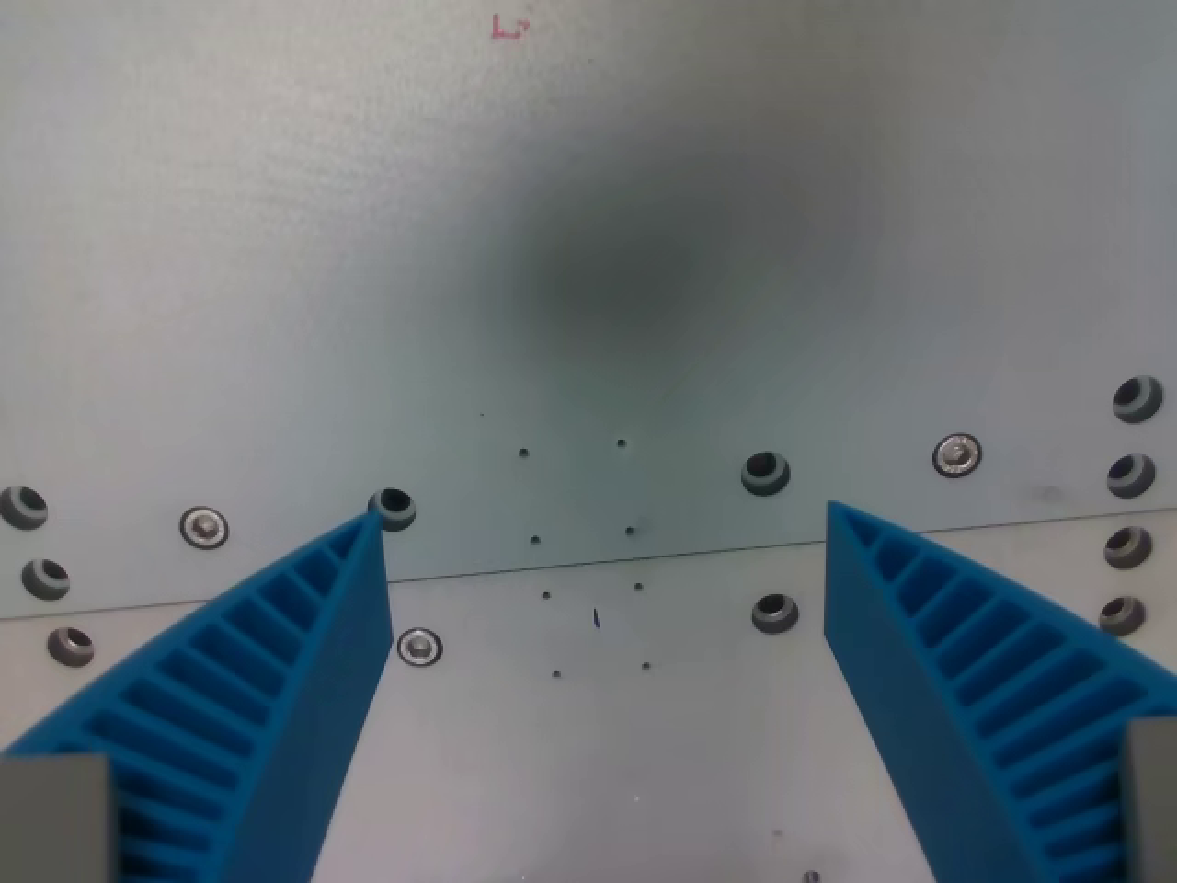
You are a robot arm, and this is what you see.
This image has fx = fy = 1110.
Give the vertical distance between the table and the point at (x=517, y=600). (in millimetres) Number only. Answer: 0
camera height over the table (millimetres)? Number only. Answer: 380
